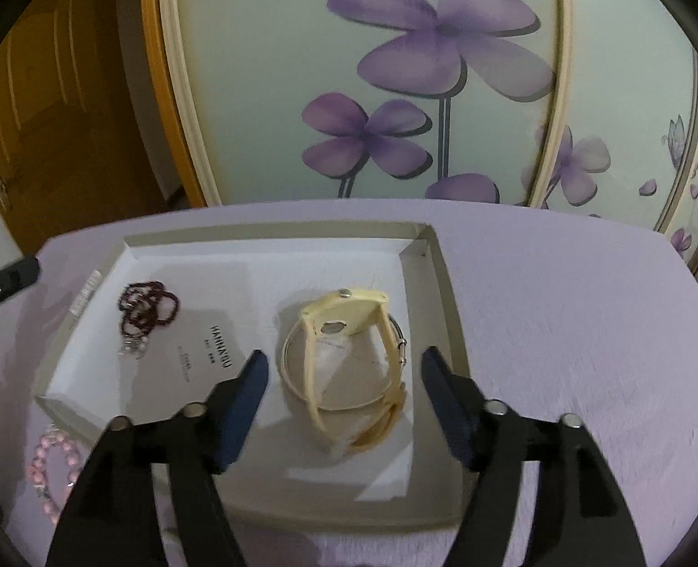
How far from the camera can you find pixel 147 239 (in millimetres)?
220

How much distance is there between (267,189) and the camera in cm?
62.4

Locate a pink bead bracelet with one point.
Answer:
(49, 459)

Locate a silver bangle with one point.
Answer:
[291,373]

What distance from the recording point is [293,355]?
158mm

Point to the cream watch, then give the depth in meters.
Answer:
(347, 312), 0.144 meters

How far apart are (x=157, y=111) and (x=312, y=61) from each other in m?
1.793

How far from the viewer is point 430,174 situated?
57.7cm

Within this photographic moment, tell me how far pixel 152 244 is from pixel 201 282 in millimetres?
85

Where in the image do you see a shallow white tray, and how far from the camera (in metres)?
(438, 279), 0.173 metres

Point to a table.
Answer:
(574, 327)

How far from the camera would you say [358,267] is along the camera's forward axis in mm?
204

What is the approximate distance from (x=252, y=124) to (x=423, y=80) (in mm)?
359

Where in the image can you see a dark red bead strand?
(147, 306)

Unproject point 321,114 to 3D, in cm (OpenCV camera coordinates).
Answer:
(-5.5, -34.0, 49.0)

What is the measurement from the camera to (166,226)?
0.270 meters

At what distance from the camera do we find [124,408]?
12.6 cm

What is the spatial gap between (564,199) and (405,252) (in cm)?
73.1

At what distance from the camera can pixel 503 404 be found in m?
0.073

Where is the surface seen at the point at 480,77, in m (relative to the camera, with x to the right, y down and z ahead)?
(0.261, -0.405, 0.399)

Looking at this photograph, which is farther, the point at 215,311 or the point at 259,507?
the point at 215,311

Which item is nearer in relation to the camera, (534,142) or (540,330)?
(540,330)

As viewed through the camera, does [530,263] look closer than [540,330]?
No
